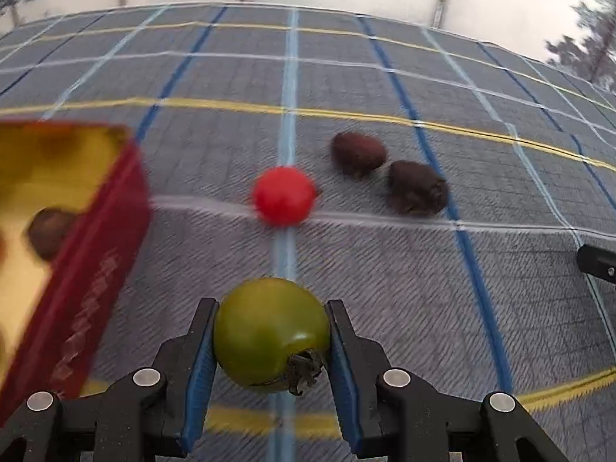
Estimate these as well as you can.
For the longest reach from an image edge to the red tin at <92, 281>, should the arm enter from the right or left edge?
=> right
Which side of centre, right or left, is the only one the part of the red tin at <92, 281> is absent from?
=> right
